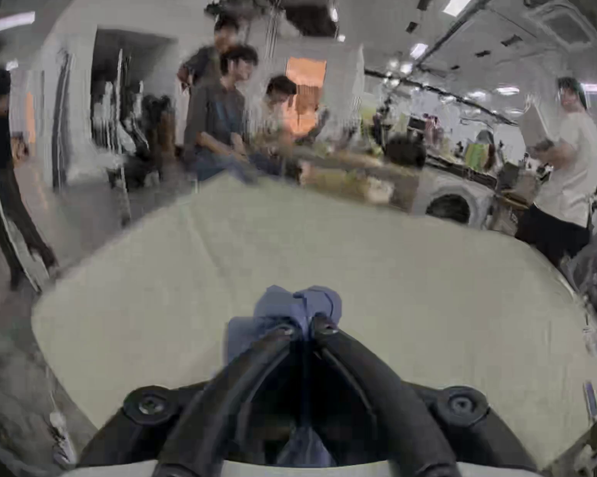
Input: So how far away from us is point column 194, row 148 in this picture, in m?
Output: Close to 1.195 meters.
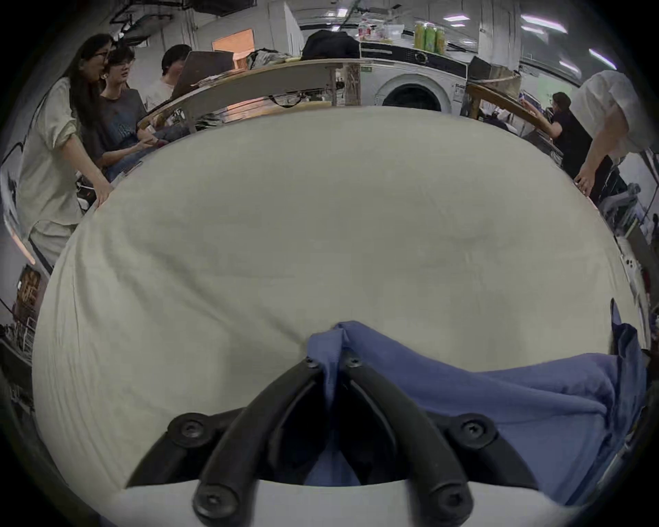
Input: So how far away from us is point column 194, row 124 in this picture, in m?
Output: Close to 0.701 meters.
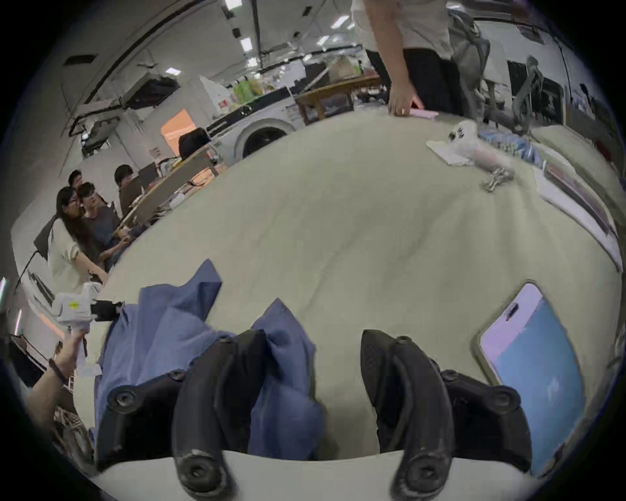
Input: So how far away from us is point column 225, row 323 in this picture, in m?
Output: Close to 0.157 meters.
